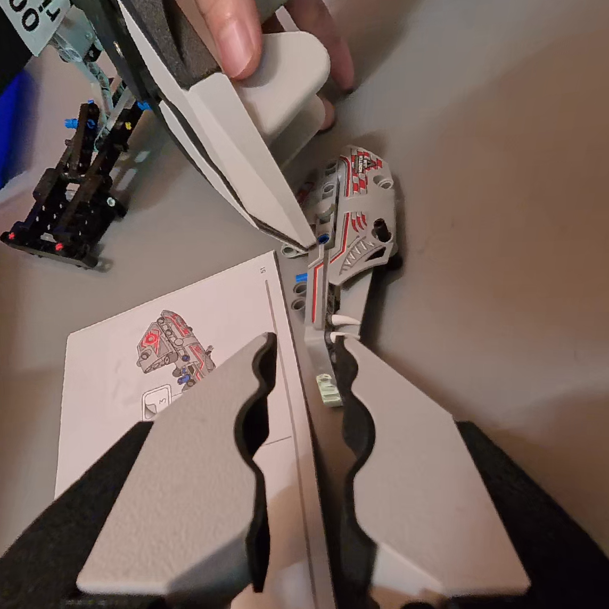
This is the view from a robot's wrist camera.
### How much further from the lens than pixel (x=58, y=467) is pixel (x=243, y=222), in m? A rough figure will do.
Approx. 0.05 m.

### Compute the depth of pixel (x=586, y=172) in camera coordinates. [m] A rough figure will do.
Approx. 0.19 m.

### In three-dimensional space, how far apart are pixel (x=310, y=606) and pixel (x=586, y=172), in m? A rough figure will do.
Approx. 0.20 m.

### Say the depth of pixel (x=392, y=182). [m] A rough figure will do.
Approx. 0.20 m.

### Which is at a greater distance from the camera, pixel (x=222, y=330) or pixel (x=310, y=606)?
Pixel (x=222, y=330).

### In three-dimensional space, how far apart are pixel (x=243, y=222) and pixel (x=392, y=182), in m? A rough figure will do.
Approx. 0.08 m.

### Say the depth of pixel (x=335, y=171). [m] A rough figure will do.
Approx. 0.21 m.

